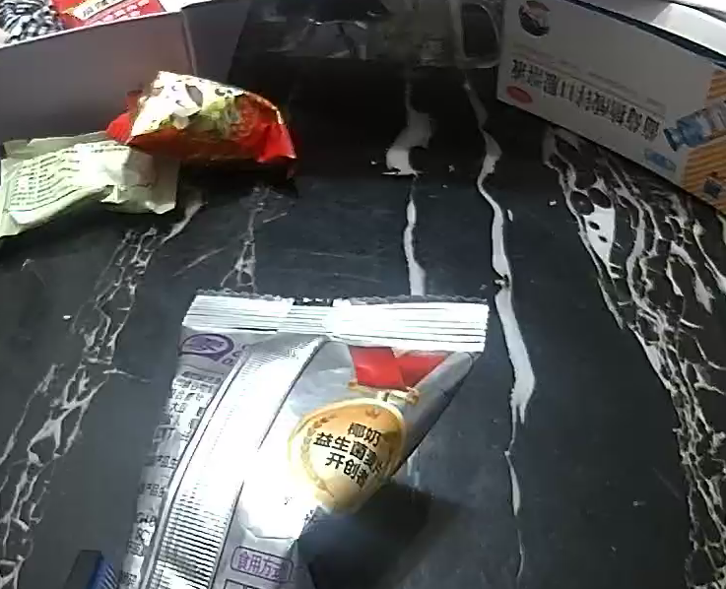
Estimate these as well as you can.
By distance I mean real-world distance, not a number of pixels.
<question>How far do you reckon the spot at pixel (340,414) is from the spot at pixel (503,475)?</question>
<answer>approx. 0.064 m</answer>
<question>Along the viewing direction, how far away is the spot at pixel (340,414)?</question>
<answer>approx. 0.097 m</answer>
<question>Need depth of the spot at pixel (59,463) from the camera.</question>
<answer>approx. 0.138 m</answer>
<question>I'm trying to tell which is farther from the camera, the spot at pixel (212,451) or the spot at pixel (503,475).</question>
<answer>the spot at pixel (503,475)</answer>
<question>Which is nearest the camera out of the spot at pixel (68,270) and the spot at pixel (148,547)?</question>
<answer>the spot at pixel (148,547)</answer>
